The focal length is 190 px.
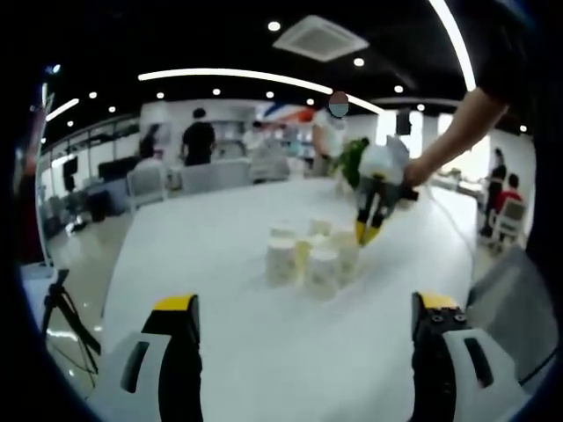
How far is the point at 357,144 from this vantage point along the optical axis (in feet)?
2.852

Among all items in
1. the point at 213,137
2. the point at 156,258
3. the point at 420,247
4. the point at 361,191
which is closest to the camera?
the point at 361,191

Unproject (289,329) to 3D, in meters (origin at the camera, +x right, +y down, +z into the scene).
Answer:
(-0.016, 0.174, 0.250)

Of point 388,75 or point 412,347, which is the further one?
point 388,75

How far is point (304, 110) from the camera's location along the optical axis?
510.2 centimetres

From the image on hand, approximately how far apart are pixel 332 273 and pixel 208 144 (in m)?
2.402

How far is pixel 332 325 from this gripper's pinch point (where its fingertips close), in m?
0.187

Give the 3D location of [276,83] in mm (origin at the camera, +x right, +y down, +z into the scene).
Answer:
(-682, -3781, 4319)

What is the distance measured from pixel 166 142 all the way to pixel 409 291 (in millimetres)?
3346

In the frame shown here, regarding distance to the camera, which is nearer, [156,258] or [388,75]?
[156,258]

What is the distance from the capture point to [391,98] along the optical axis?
377.4 cm

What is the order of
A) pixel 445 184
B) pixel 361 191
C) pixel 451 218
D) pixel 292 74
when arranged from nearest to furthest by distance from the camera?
pixel 361 191 → pixel 451 218 → pixel 445 184 → pixel 292 74

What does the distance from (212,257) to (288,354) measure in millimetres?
309

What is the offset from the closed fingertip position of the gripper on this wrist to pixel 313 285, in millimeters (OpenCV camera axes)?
(26, 74, 196)

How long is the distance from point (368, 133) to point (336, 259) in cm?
566.1

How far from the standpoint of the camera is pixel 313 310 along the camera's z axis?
28.8cm

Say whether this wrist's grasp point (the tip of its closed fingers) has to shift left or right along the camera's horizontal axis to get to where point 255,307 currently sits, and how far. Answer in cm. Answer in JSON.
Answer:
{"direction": "left", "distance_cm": 7.5}

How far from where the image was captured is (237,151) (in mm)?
4640

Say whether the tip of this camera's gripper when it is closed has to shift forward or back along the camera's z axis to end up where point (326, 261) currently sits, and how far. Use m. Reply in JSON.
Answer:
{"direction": "forward", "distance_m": 0.176}

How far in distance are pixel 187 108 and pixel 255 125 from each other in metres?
1.929

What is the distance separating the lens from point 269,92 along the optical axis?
443.0 cm

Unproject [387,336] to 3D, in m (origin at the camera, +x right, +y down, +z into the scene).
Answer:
(0.135, 0.187, 0.225)

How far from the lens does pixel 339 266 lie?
0.353m

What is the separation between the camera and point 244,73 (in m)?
2.799

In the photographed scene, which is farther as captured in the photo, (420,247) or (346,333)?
(420,247)

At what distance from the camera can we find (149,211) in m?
0.705

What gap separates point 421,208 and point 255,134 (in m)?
3.826
